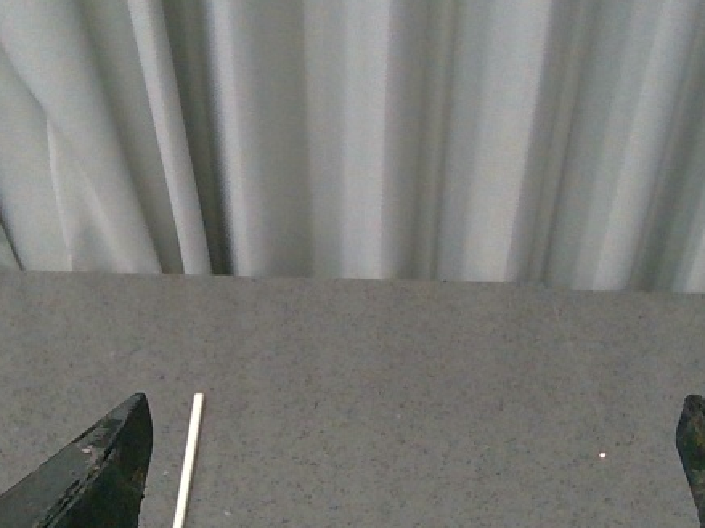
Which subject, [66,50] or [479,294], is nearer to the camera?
[66,50]

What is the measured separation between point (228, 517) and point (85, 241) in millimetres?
378

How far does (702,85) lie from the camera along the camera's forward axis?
1.992 ft

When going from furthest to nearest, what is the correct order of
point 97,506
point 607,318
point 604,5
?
point 607,318 → point 604,5 → point 97,506

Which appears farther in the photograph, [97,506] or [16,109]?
[16,109]

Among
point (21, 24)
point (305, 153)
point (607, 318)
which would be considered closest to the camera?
point (21, 24)

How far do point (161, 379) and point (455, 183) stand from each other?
35.4 cm

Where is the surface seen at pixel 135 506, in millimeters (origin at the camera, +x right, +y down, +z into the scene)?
(-32, 36, 93)

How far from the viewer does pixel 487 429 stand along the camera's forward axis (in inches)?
19.43

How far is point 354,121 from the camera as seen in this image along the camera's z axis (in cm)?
62.5

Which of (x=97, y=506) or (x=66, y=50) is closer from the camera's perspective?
(x=97, y=506)

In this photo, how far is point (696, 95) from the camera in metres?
0.612

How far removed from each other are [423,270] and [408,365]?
0.200m

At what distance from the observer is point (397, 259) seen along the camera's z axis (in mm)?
701

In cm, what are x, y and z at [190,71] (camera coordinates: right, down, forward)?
(-15.6, -18.5, 61.3)

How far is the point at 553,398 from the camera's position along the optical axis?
20.66 inches

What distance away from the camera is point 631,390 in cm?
53.4

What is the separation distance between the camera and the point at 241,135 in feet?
2.012

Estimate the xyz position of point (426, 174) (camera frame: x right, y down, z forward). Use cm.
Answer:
(7.7, -9.4, 67.3)

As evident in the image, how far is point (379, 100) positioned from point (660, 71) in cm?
25.1

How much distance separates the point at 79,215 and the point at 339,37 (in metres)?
0.322

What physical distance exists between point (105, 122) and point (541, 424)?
0.471 meters

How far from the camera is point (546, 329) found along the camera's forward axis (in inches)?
23.94
